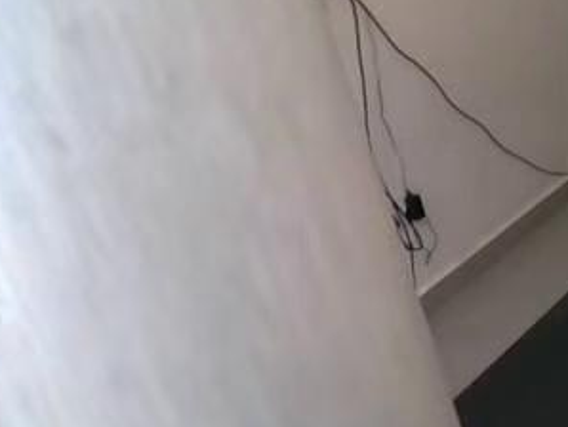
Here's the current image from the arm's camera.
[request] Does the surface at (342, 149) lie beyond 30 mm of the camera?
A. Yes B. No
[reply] A
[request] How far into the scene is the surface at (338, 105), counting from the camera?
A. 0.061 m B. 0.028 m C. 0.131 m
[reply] A
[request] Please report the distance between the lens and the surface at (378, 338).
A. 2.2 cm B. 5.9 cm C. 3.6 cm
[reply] B
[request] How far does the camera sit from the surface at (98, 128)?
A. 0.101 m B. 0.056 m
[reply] B
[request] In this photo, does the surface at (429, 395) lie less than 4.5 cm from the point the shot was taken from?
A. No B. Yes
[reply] A
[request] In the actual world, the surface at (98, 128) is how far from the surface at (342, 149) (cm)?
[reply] 1.8 cm
